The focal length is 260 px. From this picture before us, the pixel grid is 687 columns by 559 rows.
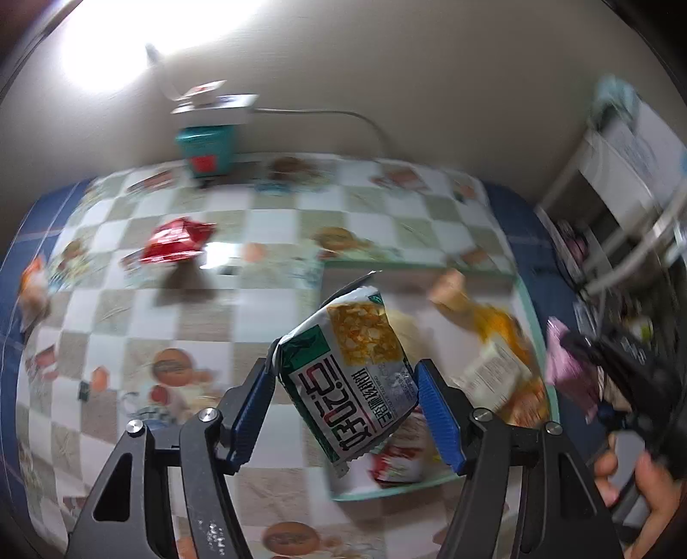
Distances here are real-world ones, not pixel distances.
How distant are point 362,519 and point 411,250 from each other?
12.77 inches

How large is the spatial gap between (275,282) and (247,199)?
149 mm

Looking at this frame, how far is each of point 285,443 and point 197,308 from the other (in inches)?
6.62

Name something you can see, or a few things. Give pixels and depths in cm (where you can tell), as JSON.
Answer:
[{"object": "orange pack", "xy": [34, 283]}, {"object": "green-and-white snack pack", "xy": [343, 387], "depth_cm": 10.2}, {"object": "mint-rimmed clear tray", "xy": [416, 267]}, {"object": "teal box", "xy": [206, 150], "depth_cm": 30.9}, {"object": "red pack", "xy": [176, 240], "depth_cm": 24.4}]

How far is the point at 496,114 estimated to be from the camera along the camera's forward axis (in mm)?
354

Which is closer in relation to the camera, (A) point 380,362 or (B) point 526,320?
(A) point 380,362

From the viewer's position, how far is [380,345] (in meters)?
0.108

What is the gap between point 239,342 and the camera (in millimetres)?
250

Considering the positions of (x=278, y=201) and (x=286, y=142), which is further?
(x=286, y=142)

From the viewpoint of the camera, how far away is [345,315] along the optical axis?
0.108m

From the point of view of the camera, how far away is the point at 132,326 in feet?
0.755

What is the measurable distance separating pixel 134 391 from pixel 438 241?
433mm

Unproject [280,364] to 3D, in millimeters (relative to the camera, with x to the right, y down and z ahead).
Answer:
(-25, 28, 100)

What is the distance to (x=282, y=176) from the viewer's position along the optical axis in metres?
0.380

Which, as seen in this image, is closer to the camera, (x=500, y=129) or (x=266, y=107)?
(x=266, y=107)

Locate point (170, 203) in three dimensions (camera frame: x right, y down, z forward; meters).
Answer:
(-0.261, -0.140, 0.323)

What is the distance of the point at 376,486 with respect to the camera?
19.9 centimetres

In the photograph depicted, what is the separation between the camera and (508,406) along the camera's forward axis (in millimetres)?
223
